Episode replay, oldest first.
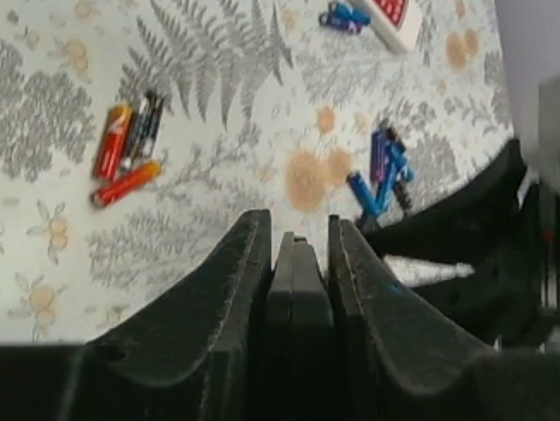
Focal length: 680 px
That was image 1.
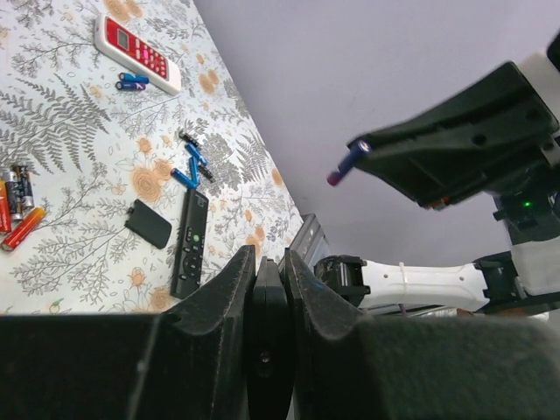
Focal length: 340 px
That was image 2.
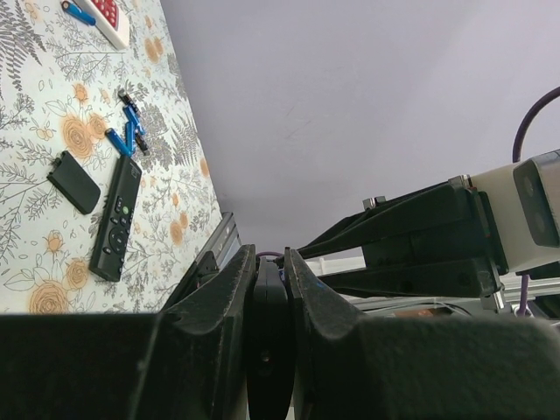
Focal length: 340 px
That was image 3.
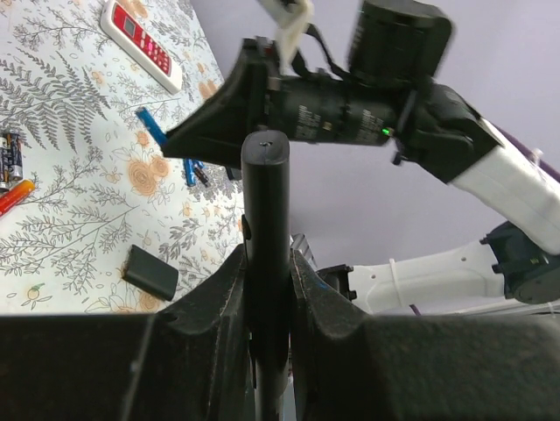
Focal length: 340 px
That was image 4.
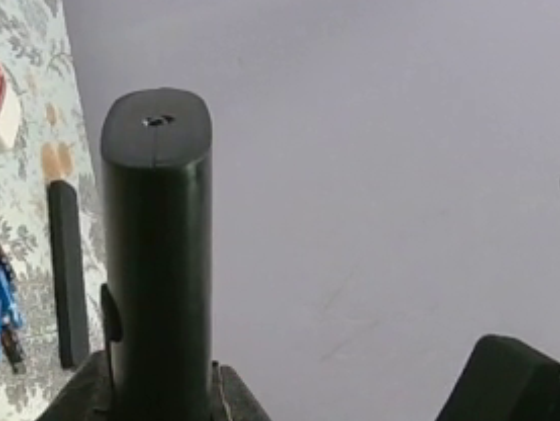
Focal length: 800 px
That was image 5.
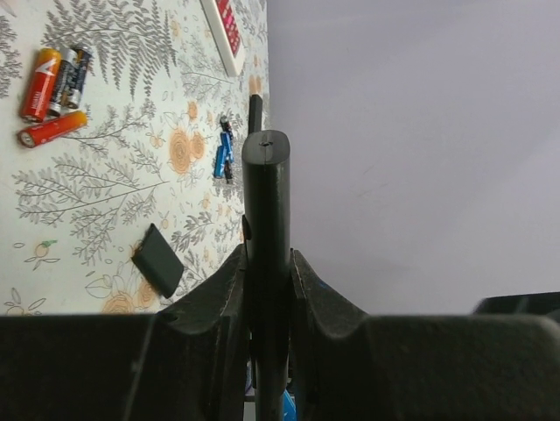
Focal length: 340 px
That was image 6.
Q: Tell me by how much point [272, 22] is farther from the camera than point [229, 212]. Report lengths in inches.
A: approximately 8.6 in
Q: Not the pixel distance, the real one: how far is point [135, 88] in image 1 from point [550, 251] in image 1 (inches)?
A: approximately 9.5 in
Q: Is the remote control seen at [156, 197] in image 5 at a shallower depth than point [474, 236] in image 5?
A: yes
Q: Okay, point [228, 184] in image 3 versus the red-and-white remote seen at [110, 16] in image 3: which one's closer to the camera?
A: the red-and-white remote seen at [110, 16] in image 3
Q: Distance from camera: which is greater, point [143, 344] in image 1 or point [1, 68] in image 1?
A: point [1, 68] in image 1
